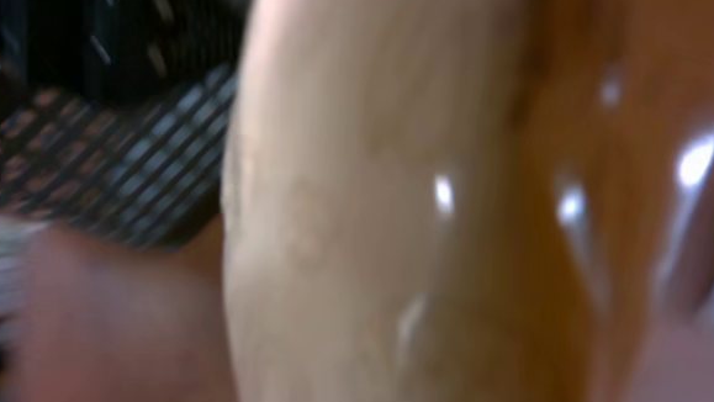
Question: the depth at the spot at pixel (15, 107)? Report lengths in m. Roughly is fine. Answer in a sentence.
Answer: The estimated depth of the spot at pixel (15, 107) from the camera is 0.32 metres.

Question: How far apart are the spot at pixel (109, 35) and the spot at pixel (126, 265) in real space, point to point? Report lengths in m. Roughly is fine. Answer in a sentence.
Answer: distance from the spot at pixel (109, 35) to the spot at pixel (126, 265) is roughly 0.51 metres

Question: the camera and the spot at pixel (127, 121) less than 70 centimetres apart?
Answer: yes

